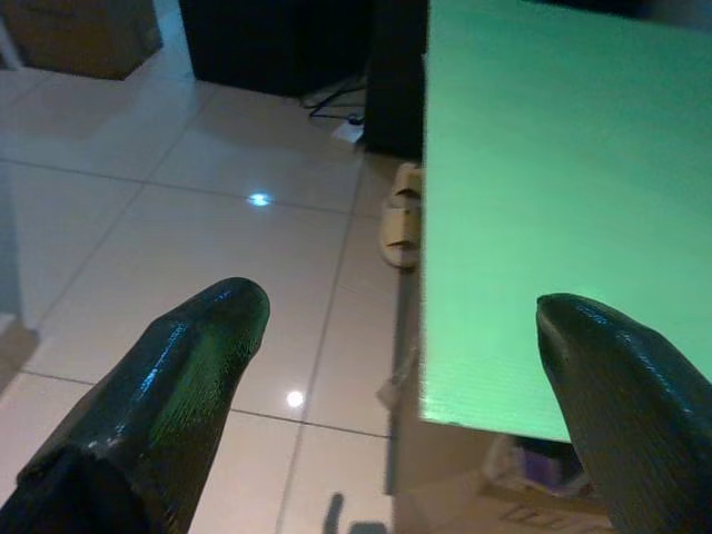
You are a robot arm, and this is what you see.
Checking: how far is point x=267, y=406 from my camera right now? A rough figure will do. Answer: About 80 cm from the camera.
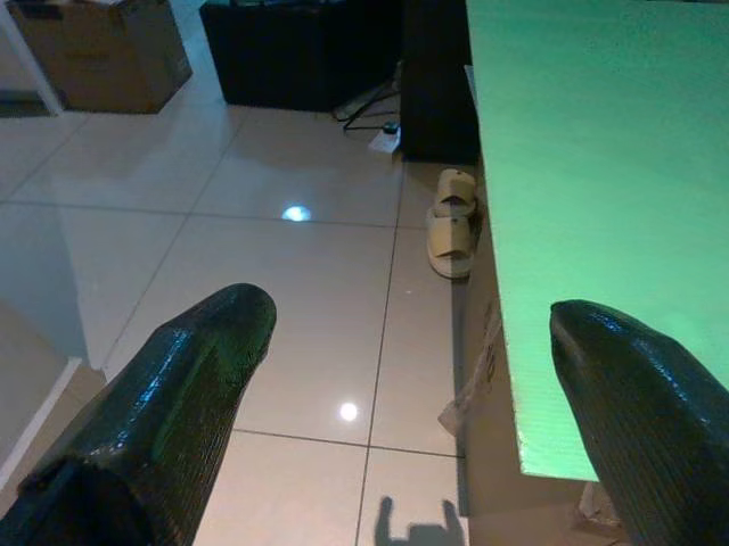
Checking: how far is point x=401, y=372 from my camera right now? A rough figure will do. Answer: About 87 cm from the camera.
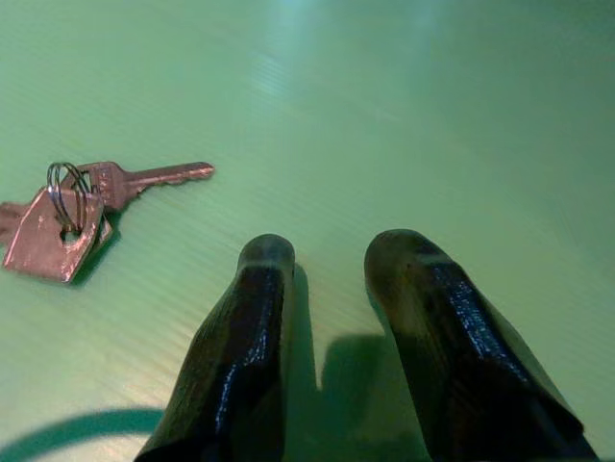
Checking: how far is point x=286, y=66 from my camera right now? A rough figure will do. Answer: About 17 cm from the camera.
